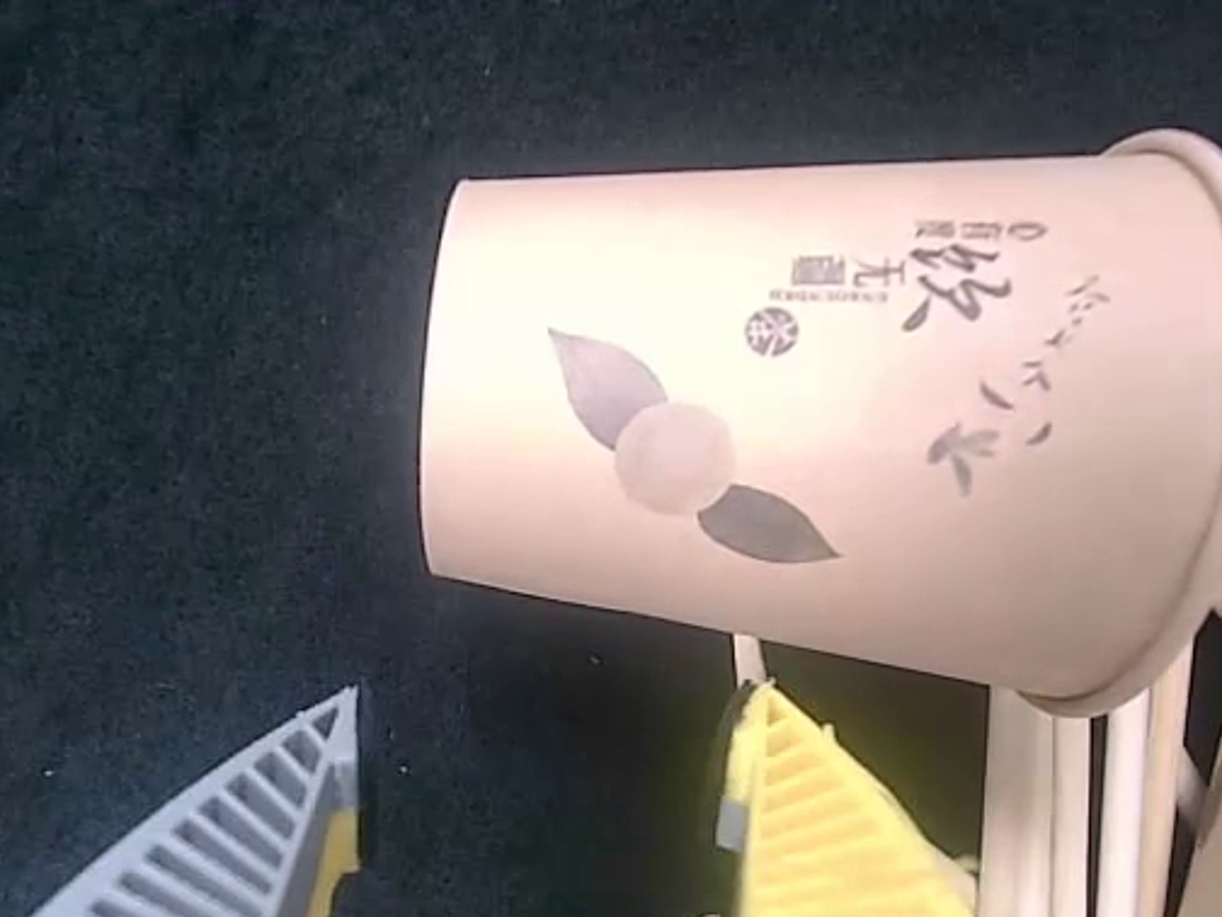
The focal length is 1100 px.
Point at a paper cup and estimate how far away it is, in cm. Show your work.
Position in the image: (828, 413)
Endpoints: (849, 166), (849, 656)
Span in pixels = 656 - 166 = 490 px
True span ≈ 5.6 cm
Depth = focal length * true span / span in pixels = 1100 * 5.6 / 490 = 12.6 cm
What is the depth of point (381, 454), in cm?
18.0
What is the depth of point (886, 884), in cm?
9.7
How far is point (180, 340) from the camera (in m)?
0.180
